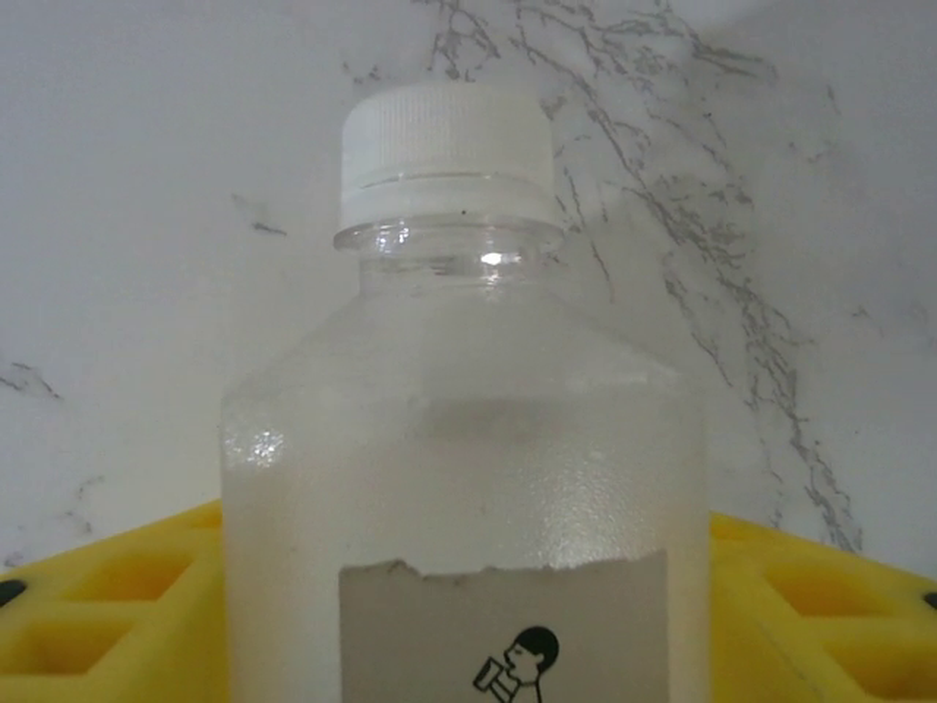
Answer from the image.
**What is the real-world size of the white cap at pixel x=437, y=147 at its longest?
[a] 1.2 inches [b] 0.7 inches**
[a] 1.2 inches

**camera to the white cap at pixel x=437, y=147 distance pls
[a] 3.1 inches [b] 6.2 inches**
[a] 3.1 inches

